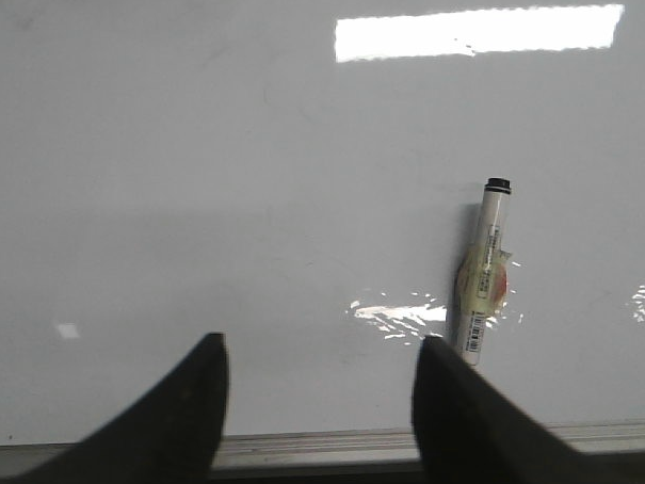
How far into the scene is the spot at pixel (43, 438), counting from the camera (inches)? 13.0 in.
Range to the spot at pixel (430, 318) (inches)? 13.4 in.
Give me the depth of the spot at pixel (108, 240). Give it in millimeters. 336 mm.
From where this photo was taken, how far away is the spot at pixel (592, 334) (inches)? 13.5 in.
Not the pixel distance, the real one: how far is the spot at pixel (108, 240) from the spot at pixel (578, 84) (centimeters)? 32.4 cm.
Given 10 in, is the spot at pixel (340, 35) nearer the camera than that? No.
